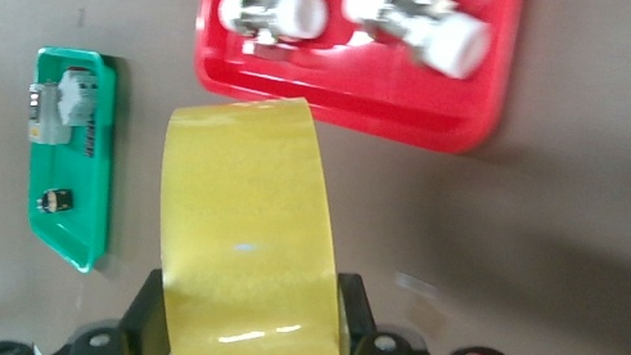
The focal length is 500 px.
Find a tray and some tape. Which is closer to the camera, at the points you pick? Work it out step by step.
Tray: pixel (364, 86), depth ≈ 41.7 cm
Tape: pixel (251, 282), depth ≈ 13.3 cm
Compare the depths: 13.3 < 41.7
Closer to the camera: tape
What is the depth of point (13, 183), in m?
1.041
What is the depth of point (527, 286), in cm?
33.1
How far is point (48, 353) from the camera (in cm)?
91.2
